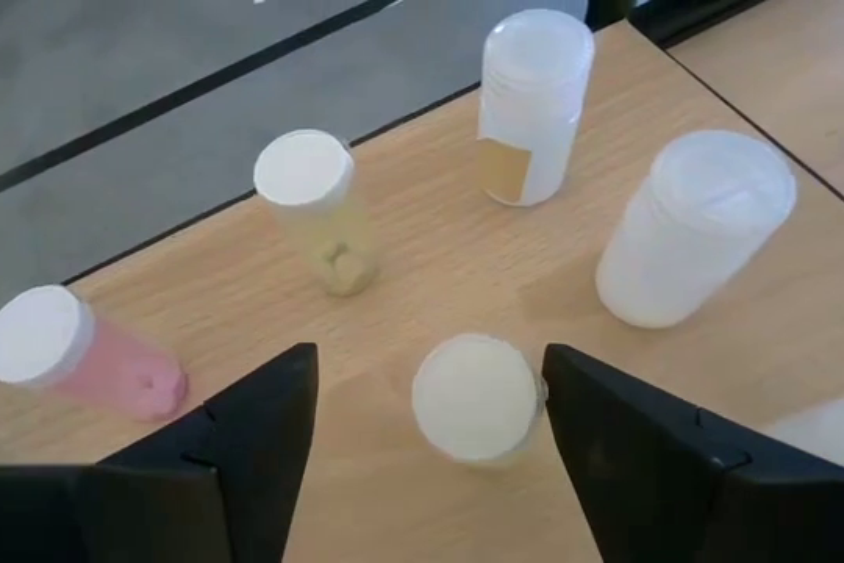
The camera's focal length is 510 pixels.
Input: Along the hand's own axes, what displacement gets it to the white cap near 39,335? Use a full sentence.
Output: From the current fingertip position, the white cap near 39,335 is reached by moving 9.7 centimetres left, 0.0 centimetres up and 1.9 centimetres forward.
Input: Which ways, and how much each, should the gripper shift so its fingertips land on the small medicine bottle near 303,169? Use a full sentence.
Output: Reaching the small medicine bottle near 303,169 means the fingers travel 3.2 centimetres left, 3.8 centimetres up and 4.4 centimetres forward.
